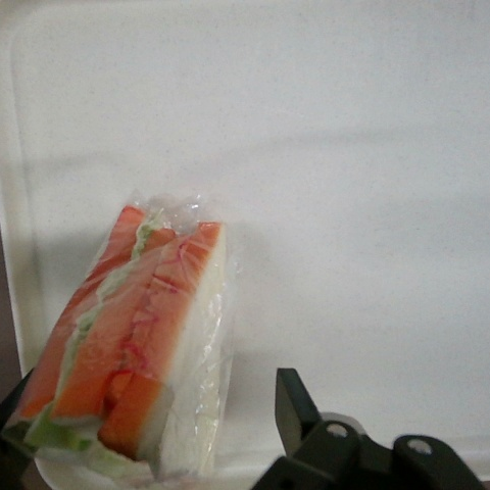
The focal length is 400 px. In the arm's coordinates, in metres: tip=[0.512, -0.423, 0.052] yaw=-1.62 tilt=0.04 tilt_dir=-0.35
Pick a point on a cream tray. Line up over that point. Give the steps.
Cream tray: pixel (328, 153)
Spot straight below the gripper: (168, 377)
Gap right in the picture ≈ 0.079 m
Gap up in the picture ≈ 0.095 m
Picture right, in the arm's axes = (cos(yaw), sin(yaw)) = (cos(-1.62), sin(-1.62)) = (-0.049, -0.999)
Picture up, in the arm's axes = (-sin(yaw), cos(yaw)) = (0.999, -0.049)
Move = gap right × picture right + gap up × picture up = 0.079 × (-0.049, -0.999) + 0.095 × (0.999, -0.049) = (0.091, -0.084) m
Goal = tip + move = (0.512, -0.423) + (0.091, -0.084) = (0.603, -0.507) m
Length of the move = √(0.091² + (-0.084)²) = 0.124 m
Already lined up (within 0.02 m)? 0.124 ≥ 0.02, so no
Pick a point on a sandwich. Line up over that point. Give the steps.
Sandwich: pixel (139, 342)
Spot straight below the gripper: (168, 377)
Gap right in the picture ≈ -0.006 m
Gap up in the picture ≈ 0.028 m
Picture right, in the arm's axes = (cos(yaw), sin(yaw)) = (cos(-1.62), sin(-1.62)) = (-0.049, -0.999)
Picture up, in the arm's axes = (-sin(yaw), cos(yaw)) = (0.999, -0.049)
Move = gap right × picture right + gap up × picture up = -0.006 × (-0.049, -0.999) + 0.028 × (0.999, -0.049) = (0.028, 0.005) m
Goal = tip + move = (0.512, -0.423) + (0.028, 0.005) = (0.540, -0.418) m
Length of the move = √(0.028² + 0.005²) = 0.028 m
Already lined up (within 0.02 m)? 0.028 ≥ 0.02, so no
